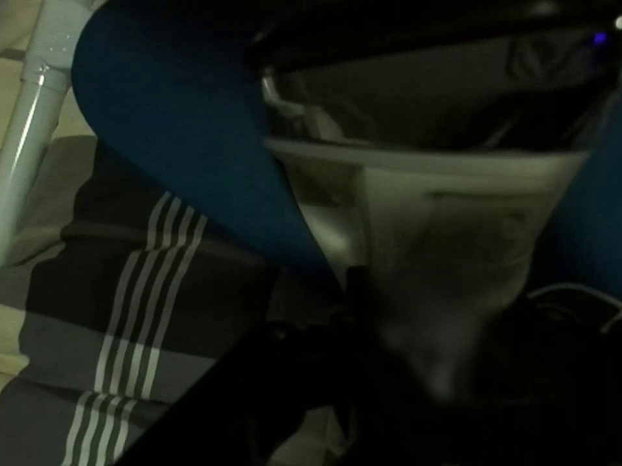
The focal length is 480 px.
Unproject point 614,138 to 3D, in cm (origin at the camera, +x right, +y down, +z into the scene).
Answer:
(20.3, -6.4, 30.7)

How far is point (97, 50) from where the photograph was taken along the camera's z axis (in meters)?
0.329

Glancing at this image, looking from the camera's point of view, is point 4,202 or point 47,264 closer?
point 47,264

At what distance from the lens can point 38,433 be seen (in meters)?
0.328

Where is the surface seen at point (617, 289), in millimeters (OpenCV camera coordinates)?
(204, 38, 304)

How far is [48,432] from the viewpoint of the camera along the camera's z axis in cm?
32.7

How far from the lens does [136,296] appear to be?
315 millimetres

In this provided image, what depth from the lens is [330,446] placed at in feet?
1.043

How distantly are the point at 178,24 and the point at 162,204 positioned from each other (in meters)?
0.121

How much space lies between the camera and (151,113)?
325 millimetres

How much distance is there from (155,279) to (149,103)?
118 millimetres

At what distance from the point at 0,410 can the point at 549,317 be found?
359 mm

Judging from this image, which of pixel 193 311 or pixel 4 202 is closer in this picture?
pixel 193 311

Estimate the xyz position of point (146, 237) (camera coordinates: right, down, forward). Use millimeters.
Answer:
(-111, 3, 328)

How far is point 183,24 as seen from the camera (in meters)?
0.325

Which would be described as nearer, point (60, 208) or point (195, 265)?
point (195, 265)

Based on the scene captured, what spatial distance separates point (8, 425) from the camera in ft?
1.090

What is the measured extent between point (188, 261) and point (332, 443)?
0.512 feet

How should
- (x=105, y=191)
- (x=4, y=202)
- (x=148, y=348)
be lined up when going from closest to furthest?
(x=148, y=348)
(x=105, y=191)
(x=4, y=202)

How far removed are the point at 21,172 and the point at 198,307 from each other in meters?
0.180

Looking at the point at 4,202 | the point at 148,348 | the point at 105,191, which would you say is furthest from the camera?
the point at 4,202

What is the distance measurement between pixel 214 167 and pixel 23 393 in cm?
20.1

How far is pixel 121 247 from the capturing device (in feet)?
1.069
